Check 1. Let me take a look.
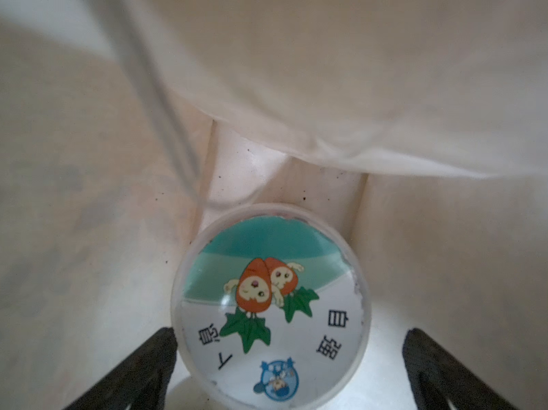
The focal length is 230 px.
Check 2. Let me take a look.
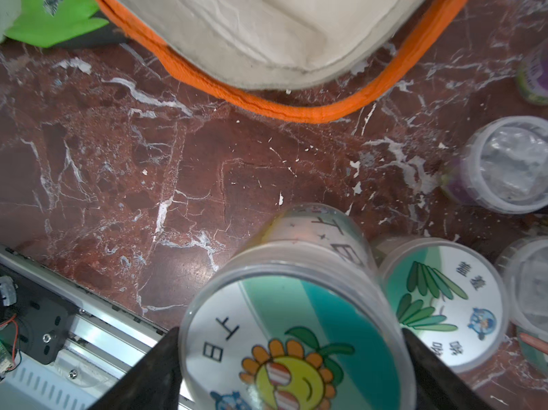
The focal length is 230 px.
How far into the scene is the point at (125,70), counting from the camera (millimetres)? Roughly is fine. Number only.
294
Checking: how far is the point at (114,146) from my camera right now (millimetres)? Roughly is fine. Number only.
293
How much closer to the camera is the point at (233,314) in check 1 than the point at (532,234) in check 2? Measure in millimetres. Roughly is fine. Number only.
118
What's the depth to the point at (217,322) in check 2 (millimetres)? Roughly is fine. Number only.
83
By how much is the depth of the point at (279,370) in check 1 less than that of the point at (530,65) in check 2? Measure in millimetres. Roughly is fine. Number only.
110
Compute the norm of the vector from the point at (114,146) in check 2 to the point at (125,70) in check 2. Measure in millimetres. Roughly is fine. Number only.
89
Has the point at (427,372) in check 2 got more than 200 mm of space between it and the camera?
no
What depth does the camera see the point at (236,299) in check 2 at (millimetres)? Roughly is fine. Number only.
79
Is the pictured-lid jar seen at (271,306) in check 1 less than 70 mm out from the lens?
no
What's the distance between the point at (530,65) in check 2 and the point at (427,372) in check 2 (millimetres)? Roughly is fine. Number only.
295
